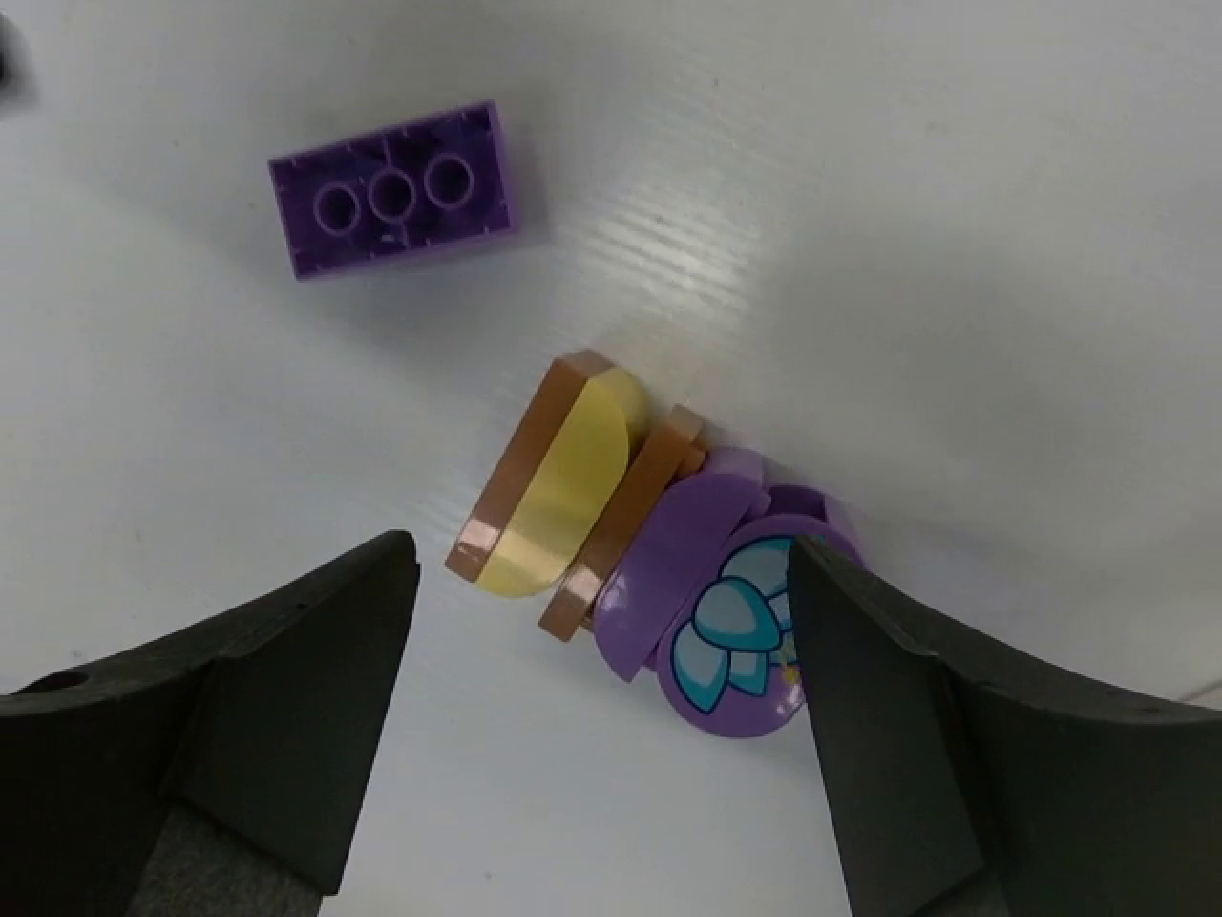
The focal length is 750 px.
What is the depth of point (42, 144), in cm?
22.8
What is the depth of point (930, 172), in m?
0.182
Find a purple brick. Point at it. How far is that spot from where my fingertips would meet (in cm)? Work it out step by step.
Where the fingertips would meet: pixel (598, 549), depth: about 14.9 cm
Purple brick: pixel (422, 186), depth: about 18.8 cm
Forward = object depth - fingertip depth = 18.8 - 14.9 = 3.9 cm
Right of the fingertips: about -4.6 cm
Down from the fingertips: about -8.6 cm
Distance = sqrt(forward^2 + right^2 + down^2) = sqrt(3.9^2 + (-4.6)^2 + (-8.6)^2) = 10.5 cm
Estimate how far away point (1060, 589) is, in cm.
19.6
